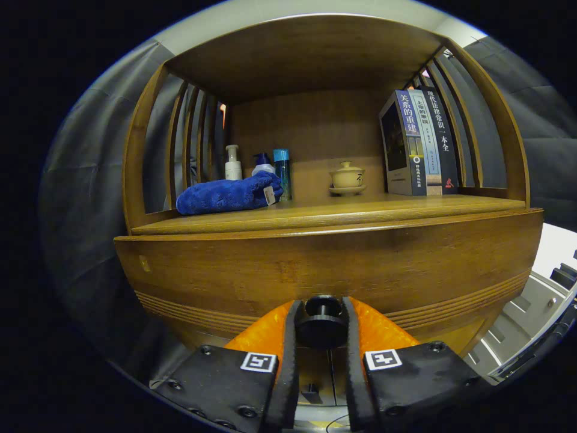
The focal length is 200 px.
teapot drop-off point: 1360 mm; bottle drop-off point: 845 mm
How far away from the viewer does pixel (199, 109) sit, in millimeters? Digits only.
460
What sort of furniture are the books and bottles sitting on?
They are sitting on a brown wooden shelf unit with slatted sides.
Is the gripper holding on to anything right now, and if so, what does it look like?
A round black knob-like object
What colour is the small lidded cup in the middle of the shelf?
The lidded cup is a pale cream or yellowish colour.
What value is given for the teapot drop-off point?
The teapot drop-off point is given as 1360 mm.
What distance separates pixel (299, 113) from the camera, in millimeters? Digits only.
552
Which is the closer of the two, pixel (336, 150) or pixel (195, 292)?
pixel (195, 292)
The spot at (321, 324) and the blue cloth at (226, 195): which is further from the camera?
blue cloth
